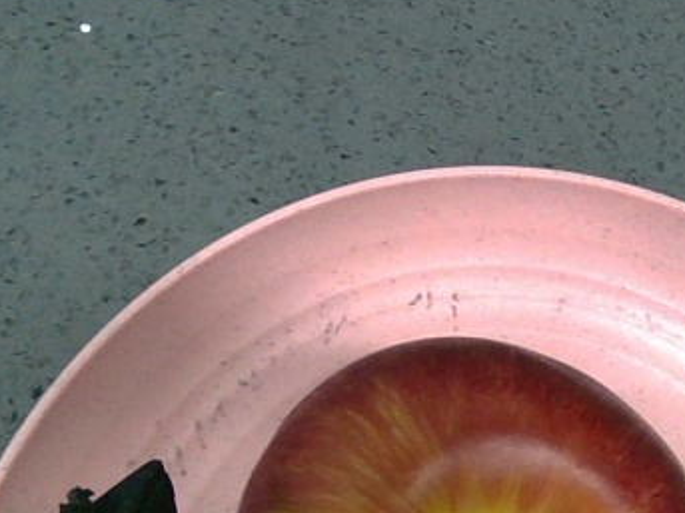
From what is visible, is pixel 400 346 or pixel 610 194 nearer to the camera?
pixel 400 346

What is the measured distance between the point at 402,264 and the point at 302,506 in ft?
0.293

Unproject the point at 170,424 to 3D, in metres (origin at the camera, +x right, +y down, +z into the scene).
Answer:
(-0.035, 0.035, 0.167)

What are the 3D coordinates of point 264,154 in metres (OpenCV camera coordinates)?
(-0.020, -0.027, 0.223)

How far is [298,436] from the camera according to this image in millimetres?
113

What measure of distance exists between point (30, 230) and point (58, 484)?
7.6 centimetres

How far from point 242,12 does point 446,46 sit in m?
0.061

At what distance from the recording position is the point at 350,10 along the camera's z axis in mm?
252

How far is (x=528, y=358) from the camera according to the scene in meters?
0.115

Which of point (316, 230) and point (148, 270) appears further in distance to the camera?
point (148, 270)

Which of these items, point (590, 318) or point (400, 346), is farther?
point (590, 318)

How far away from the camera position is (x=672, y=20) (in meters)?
0.259

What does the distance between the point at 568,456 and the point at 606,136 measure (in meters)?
0.150

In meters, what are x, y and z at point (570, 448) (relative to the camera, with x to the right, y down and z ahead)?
(0.031, 0.026, 0.104)

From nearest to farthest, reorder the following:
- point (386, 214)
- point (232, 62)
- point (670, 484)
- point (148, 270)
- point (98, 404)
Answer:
point (670, 484) < point (98, 404) < point (386, 214) < point (148, 270) < point (232, 62)

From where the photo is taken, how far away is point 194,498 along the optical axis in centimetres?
16.3

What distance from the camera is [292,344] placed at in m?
0.177

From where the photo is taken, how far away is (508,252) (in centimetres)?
18.9

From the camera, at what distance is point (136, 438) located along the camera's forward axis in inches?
6.48

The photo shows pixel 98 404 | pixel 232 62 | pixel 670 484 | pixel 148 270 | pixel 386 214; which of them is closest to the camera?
pixel 670 484

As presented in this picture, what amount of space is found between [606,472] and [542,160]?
137 millimetres

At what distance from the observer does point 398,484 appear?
3.98 inches

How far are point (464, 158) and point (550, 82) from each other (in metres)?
0.041
